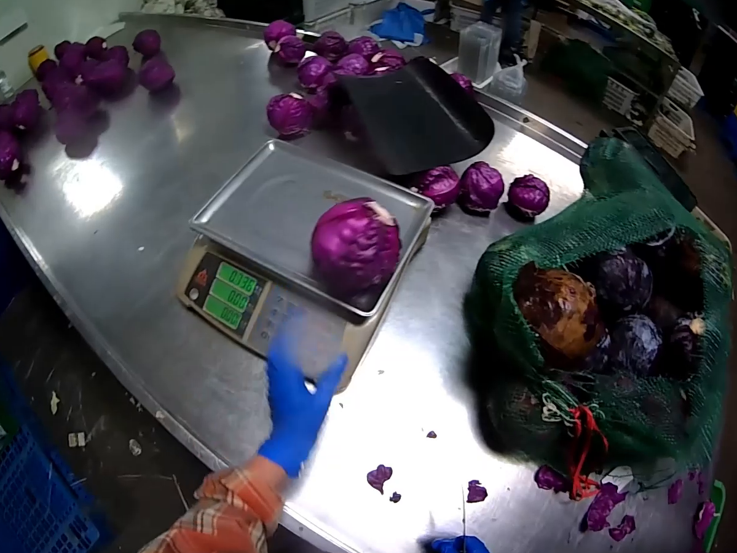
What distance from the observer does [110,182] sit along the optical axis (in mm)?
739

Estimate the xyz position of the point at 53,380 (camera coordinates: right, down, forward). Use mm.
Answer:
(-1311, 431, 1136)

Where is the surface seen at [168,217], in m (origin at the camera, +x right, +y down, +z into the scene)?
(-0.412, -0.127, 0.699)

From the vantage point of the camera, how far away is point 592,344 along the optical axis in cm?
40.6

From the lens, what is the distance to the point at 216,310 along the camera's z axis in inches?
22.60

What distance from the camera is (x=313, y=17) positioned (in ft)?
6.931

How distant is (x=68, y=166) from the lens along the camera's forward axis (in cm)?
75.7

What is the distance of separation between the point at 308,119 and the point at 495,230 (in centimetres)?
47.8

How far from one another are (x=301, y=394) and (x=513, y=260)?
1.151ft

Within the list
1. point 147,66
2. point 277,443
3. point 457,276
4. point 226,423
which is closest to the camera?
point 277,443

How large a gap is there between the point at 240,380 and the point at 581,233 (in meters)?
0.590

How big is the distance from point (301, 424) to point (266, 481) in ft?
0.252

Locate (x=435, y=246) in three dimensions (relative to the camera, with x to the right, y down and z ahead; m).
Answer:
(0.128, -0.057, 0.712)

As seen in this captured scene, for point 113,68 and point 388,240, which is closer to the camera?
point 388,240

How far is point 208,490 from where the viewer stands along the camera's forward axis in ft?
1.071

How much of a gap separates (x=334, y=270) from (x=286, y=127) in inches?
19.60

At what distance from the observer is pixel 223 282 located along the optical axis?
0.574m

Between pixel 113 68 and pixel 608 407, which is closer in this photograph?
pixel 608 407

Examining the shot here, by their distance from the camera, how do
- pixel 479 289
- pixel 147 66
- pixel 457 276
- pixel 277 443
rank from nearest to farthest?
1. pixel 277 443
2. pixel 479 289
3. pixel 457 276
4. pixel 147 66

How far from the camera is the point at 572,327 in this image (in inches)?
15.58

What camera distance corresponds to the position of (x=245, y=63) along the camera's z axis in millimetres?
2226

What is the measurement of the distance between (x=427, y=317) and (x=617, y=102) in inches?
119.97

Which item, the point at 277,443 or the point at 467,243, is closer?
the point at 277,443
